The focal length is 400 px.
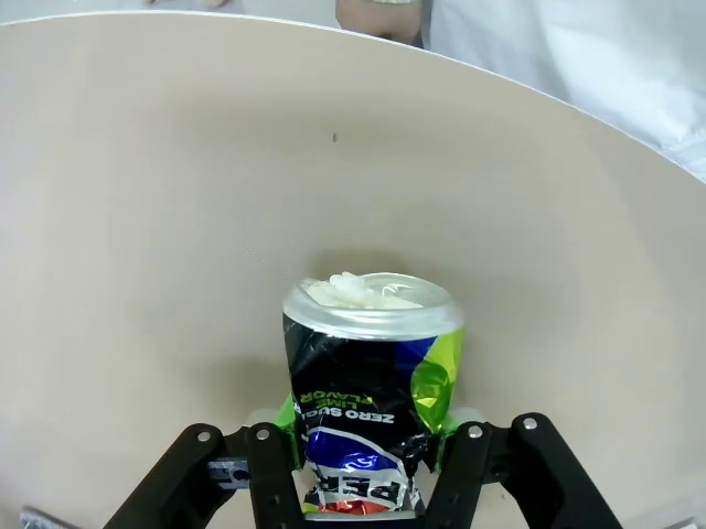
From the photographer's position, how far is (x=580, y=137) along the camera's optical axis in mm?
161

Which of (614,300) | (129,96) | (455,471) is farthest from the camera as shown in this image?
(614,300)

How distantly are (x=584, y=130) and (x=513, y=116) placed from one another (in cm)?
4.0

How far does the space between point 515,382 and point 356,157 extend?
129 millimetres

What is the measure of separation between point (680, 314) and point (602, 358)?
6.8 centimetres

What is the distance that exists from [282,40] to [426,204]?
9.4cm

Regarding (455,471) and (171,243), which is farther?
(171,243)

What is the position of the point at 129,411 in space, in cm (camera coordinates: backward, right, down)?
(-16.7, -11.1, 6.9)

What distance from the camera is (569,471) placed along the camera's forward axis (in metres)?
0.080

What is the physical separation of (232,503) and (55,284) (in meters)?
0.143

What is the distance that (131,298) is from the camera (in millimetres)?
159

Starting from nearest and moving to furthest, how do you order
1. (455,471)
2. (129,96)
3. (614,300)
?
(455,471), (129,96), (614,300)

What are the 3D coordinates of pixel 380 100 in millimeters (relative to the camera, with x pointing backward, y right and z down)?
(-153, 11, -71)

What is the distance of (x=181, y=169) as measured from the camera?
5.99 inches

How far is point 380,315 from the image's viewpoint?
10.9 cm

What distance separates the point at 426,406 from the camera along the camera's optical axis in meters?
0.109

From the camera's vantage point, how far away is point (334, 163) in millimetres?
156

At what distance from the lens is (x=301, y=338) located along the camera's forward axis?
110 mm

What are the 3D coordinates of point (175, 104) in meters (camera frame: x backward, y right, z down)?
(-0.147, -0.075, -0.072)

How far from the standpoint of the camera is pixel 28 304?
0.507 feet

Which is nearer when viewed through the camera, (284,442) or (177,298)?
(284,442)

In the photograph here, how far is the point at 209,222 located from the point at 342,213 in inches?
2.19

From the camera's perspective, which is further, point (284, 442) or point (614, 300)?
point (614, 300)
